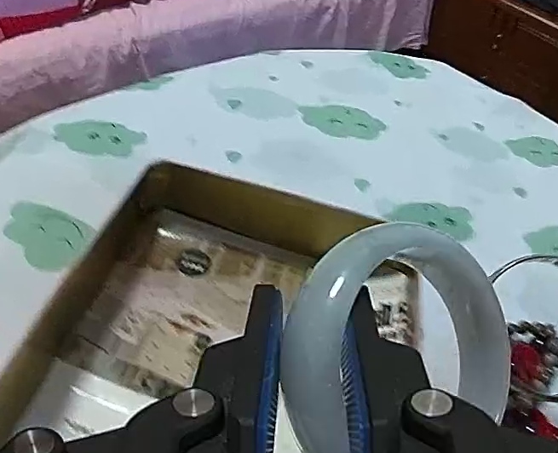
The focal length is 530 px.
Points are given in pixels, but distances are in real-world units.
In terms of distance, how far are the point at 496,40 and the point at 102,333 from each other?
1.595m

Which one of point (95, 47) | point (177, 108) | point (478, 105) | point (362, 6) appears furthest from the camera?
point (362, 6)

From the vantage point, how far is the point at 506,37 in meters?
1.456

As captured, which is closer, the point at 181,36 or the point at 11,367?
the point at 11,367

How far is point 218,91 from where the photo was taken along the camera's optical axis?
0.413 meters

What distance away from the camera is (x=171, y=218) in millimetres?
301

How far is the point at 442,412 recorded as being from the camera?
0.074 metres

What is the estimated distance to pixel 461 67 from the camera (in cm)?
161.7

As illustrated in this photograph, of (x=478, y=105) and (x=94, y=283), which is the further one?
(x=478, y=105)

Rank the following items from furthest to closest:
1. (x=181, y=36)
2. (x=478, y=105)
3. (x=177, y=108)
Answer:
1. (x=181, y=36)
2. (x=478, y=105)
3. (x=177, y=108)

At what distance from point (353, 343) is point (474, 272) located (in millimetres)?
52

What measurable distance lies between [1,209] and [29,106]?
1.836 feet

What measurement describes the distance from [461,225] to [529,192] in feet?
0.283

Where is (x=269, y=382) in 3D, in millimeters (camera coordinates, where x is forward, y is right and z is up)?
(87, -2, -27)

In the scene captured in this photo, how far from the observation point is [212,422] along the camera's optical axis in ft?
0.248

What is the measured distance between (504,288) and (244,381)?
267 millimetres

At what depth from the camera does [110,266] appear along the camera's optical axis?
0.262 metres

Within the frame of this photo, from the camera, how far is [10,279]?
0.247 meters

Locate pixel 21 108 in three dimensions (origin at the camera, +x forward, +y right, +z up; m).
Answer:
(0.743, -0.409, 0.176)

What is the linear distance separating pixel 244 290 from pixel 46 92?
65.4 cm

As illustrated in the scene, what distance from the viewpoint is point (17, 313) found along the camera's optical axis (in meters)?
0.234

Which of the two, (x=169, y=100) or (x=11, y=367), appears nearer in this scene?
(x=11, y=367)

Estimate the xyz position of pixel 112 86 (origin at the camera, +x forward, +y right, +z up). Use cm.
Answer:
(86.1, -29.4, 23.8)
